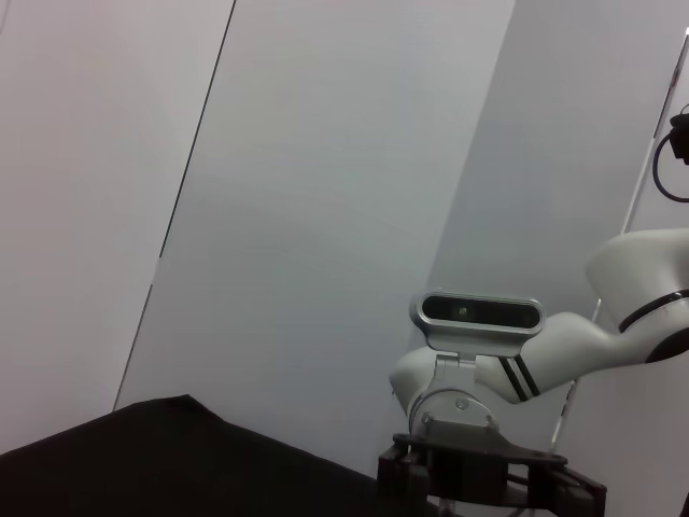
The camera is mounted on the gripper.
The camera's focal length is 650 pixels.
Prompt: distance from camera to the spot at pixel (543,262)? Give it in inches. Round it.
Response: About 51 in.

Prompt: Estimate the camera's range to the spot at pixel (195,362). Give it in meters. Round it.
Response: It's about 0.94 m away.

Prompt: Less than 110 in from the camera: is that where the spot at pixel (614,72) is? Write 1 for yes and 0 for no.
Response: 1

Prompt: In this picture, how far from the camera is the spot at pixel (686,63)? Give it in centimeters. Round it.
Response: Depth: 127 cm.

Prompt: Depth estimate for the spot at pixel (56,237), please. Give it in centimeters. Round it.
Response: Roughly 72 cm from the viewpoint.

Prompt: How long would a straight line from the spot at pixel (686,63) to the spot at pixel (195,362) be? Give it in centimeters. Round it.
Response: They're about 107 cm apart.

